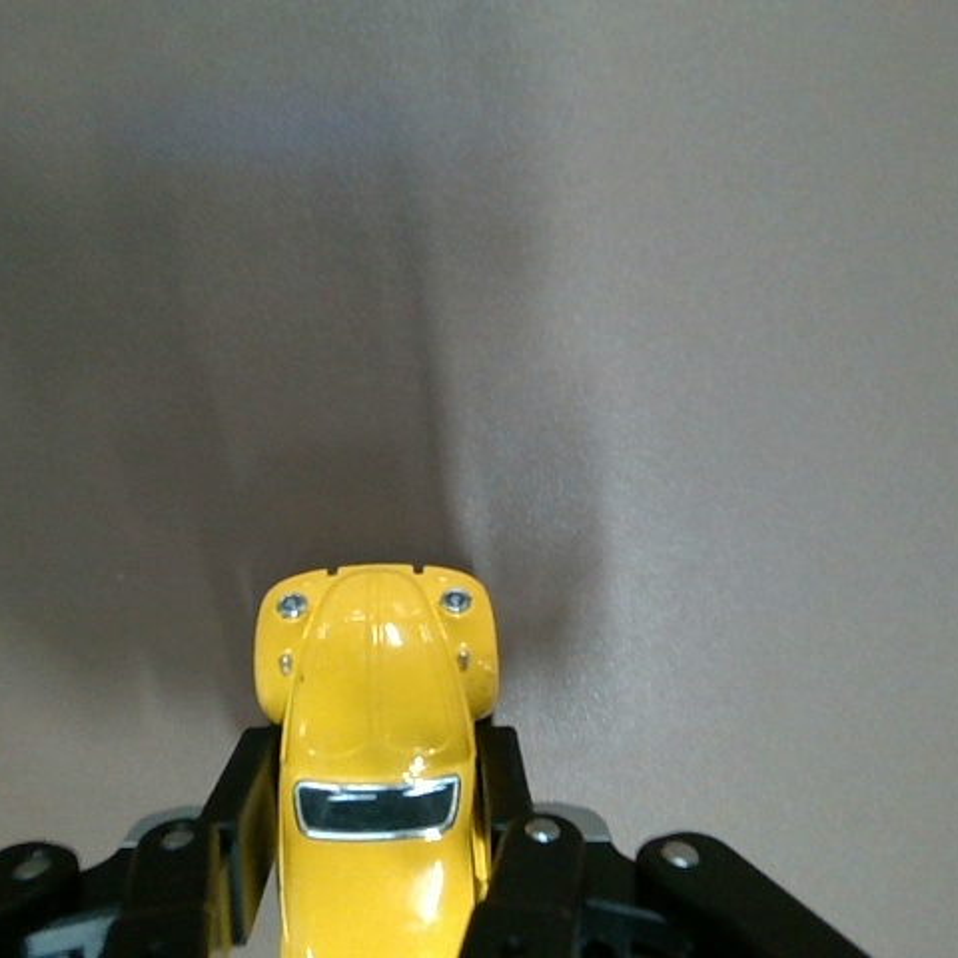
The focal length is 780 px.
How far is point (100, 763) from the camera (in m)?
0.171
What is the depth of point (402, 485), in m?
0.161
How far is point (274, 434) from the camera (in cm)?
16.0
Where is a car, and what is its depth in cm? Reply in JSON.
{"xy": [376, 657], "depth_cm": 13.7}
